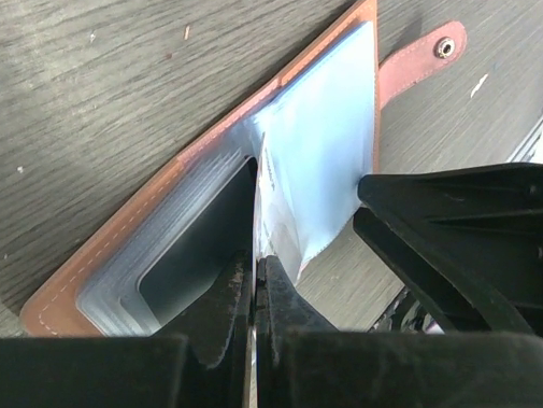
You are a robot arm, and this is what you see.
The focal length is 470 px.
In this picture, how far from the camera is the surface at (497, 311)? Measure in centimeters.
16.9 centimeters
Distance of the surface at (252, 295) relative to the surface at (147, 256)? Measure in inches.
1.5 inches
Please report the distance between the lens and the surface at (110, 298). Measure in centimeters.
12.5 centimeters
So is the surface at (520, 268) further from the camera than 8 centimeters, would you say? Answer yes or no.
Yes
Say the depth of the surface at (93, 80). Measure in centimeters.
10.4 centimeters
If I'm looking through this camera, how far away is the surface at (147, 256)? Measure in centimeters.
12.8 centimeters
